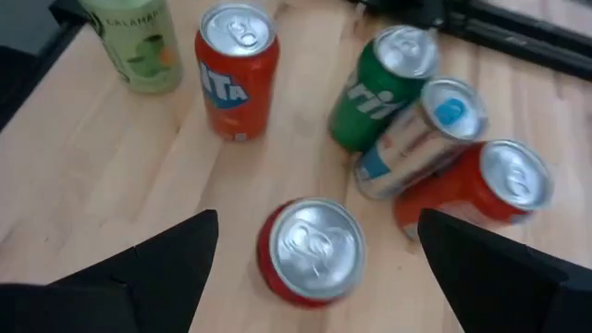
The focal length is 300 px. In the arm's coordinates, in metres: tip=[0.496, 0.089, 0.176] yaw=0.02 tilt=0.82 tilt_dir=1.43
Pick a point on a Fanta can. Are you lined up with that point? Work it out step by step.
Fanta can: pixel (236, 69)
Going straight down, the gripper lands at: (295, 249)
Error right in the image ≈ -0.041 m
Error up in the image ≈ 0.126 m
Image right, in the arm's axes = (cos(yaw), sin(yaw)) = (cos(0.02), sin(0.02)) = (1.000, 0.020)
Image up, in the arm's axes = (-sin(yaw), cos(yaw)) = (-0.020, 1.000)
Move = error right × image right + error up × image up = -0.041 × (1.000, 0.020) + 0.126 × (-0.020, 1.000) = (-0.044, 0.125) m
New position = tip + move = (0.496, 0.089) + (-0.044, 0.125) = (0.452, 0.214) m
Distance to move = √((-0.044)² + 0.125²) = 0.133 m
Lined up (within 0.02 m)? 0.133 ≥ 0.02, so no
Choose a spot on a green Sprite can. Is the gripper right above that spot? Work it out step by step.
Green Sprite can: pixel (384, 79)
Going straight down, the gripper lands at: (295, 249)
Error right in the image ≈ 0.071 m
Error up in the image ≈ 0.133 m
Image right, in the arm's axes = (cos(yaw), sin(yaw)) = (cos(0.02), sin(0.02)) = (1.000, 0.020)
Image up, in the arm's axes = (-sin(yaw), cos(yaw)) = (-0.020, 1.000)
Move = error right × image right + error up × image up = 0.071 × (1.000, 0.020) + 0.133 × (-0.020, 1.000) = (0.068, 0.134) m
New position = tip + move = (0.496, 0.089) + (0.068, 0.134) = (0.564, 0.223) m
Distance to move = √(0.068² + 0.134²) = 0.150 m
Lined up (within 0.02 m)? 0.150 ≥ 0.02, so no
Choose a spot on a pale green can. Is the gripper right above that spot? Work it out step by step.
Pale green can: pixel (139, 42)
Going straight down, the gripper lands at: (295, 249)
Error right in the image ≈ -0.128 m
Error up in the image ≈ 0.176 m
Image right, in the arm's axes = (cos(yaw), sin(yaw)) = (cos(0.02), sin(0.02)) = (1.000, 0.020)
Image up, in the arm's axes = (-sin(yaw), cos(yaw)) = (-0.020, 1.000)
Move = error right × image right + error up × image up = -0.128 × (1.000, 0.020) + 0.176 × (-0.020, 1.000) = (-0.132, 0.173) m
New position = tip + move = (0.496, 0.089) + (-0.132, 0.173) = (0.364, 0.262) m
Distance to move = √((-0.132)² + 0.173²) = 0.218 m
Lined up (within 0.02 m)? 0.218 ≥ 0.02, so no
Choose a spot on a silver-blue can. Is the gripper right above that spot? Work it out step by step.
Silver-blue can: pixel (421, 139)
Going straight down, the gripper lands at: (295, 249)
Error right in the image ≈ 0.094 m
Error up in the image ≈ 0.083 m
Image right, in the arm's axes = (cos(yaw), sin(yaw)) = (cos(0.02), sin(0.02)) = (1.000, 0.020)
Image up, in the arm's axes = (-sin(yaw), cos(yaw)) = (-0.020, 1.000)
Move = error right × image right + error up × image up = 0.094 × (1.000, 0.020) + 0.083 × (-0.020, 1.000) = (0.092, 0.085) m
New position = tip + move = (0.496, 0.089) + (0.092, 0.085) = (0.588, 0.174) m
Distance to move = √(0.092² + 0.085²) = 0.125 m
Lined up (within 0.02 m)? 0.125 ≥ 0.02, so no
